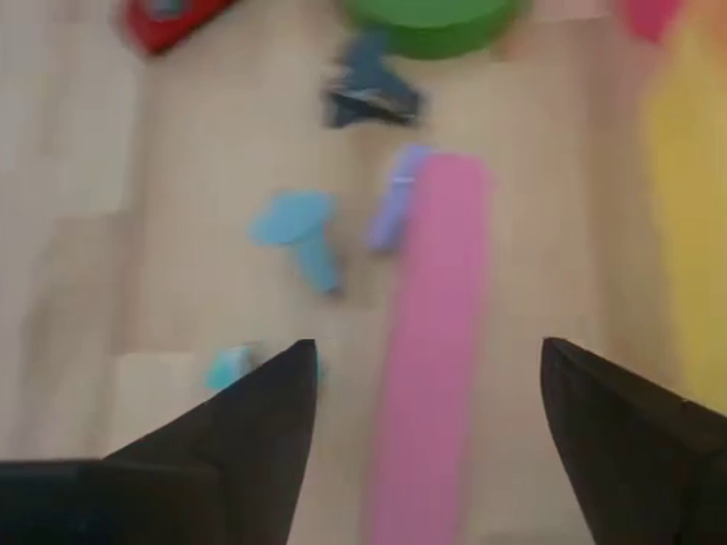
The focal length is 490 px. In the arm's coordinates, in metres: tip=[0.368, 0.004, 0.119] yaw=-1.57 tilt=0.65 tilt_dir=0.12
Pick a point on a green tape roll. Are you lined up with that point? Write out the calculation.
Green tape roll: at (436, 29)
Going straight down, the gripper lands at: (433, 381)
Gap right in the picture ≈ 0.007 m
Gap up in the picture ≈ 0.185 m
Picture right, in the arm's axes = (cos(yaw), sin(yaw)) = (cos(-1.57), sin(-1.57)) = (0.001, -1.000)
Picture up, in the arm's axes = (-sin(yaw), cos(yaw)) = (1.000, 0.001)
Move = gap right × picture right + gap up × picture up = 0.007 × (0.001, -1.000) + 0.185 × (1.000, 0.001) = (0.185, -0.007) m
Target = tip + move = (0.368, 0.004) + (0.185, -0.007) = (0.553, -0.003) m
Distance to move = √(0.185² + (-0.007)²) = 0.185 m
Lined up (within 0.02 m)? 0.185 ≥ 0.02, so no
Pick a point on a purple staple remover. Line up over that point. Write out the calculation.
Purple staple remover: at (393, 214)
Going straight down, the gripper lands at: (433, 381)
Gap right in the picture ≈ -0.017 m
Gap up in the picture ≈ 0.080 m
Picture right, in the arm's axes = (cos(yaw), sin(yaw)) = (cos(-1.57), sin(-1.57)) = (0.001, -1.000)
Picture up, in the arm's axes = (-sin(yaw), cos(yaw)) = (1.000, 0.001)
Move = gap right × picture right + gap up × picture up = -0.017 × (0.001, -1.000) + 0.080 × (1.000, 0.001) = (0.080, 0.017) m
Target = tip + move = (0.368, 0.004) + (0.080, 0.017) = (0.448, 0.021) m
Distance to move = √(0.080² + 0.017²) = 0.082 m
Lined up before moving (within 0.02 m)? 0.082 ≥ 0.02, so no
